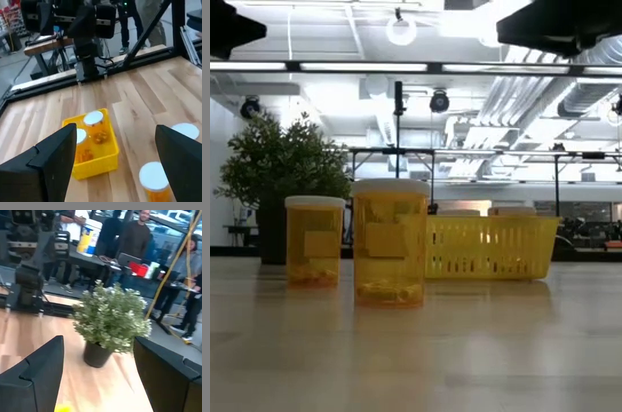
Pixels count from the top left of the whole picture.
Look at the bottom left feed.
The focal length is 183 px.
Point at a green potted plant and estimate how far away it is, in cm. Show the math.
Position in the image: (111, 322)
Edge pixels: (80, 334), (143, 298)
Apparent size = sqrt((143 - 80)^2 + (334 - 298)^2) = 73 px
Actual size ≈ 16.8 cm
Distance = focal length * actual size / apparent size = 183 * 16.8 / 73 = 42.1 cm
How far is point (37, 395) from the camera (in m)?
0.063
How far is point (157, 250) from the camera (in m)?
3.399
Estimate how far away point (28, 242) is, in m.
0.363
